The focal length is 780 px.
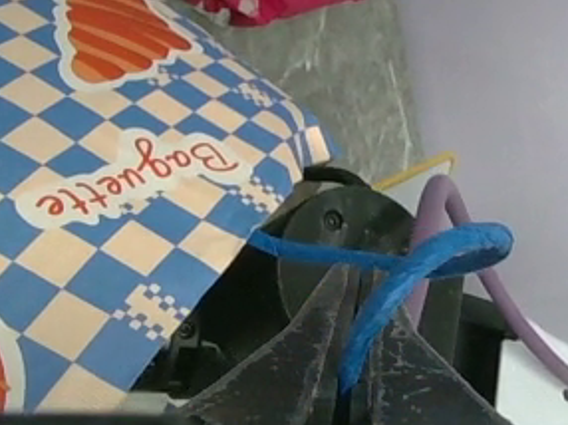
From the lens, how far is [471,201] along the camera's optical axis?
93.7 cm

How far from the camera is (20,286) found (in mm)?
192

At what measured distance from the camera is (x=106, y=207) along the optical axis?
8.19 inches

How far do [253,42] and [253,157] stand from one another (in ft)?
1.507

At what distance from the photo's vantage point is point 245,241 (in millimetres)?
218

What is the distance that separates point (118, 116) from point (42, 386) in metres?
0.080

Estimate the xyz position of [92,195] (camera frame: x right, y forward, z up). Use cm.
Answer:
(-4.8, 20.9, 0.5)

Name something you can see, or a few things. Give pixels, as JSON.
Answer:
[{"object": "blue cord handle", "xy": [408, 271]}]

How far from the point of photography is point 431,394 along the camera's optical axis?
8.6cm

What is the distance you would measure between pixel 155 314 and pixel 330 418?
120mm

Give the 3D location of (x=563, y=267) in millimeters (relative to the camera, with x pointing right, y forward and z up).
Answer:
(329, 885, -65)

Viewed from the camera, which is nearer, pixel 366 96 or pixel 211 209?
pixel 211 209

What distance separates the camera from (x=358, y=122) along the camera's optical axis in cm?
80.0

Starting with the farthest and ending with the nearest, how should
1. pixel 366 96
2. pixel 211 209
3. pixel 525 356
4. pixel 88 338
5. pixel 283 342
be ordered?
pixel 366 96, pixel 525 356, pixel 211 209, pixel 88 338, pixel 283 342

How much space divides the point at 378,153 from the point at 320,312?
71.8 centimetres

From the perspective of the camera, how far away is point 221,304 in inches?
10.13

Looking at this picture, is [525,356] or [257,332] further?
[525,356]

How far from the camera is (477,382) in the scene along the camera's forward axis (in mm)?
322
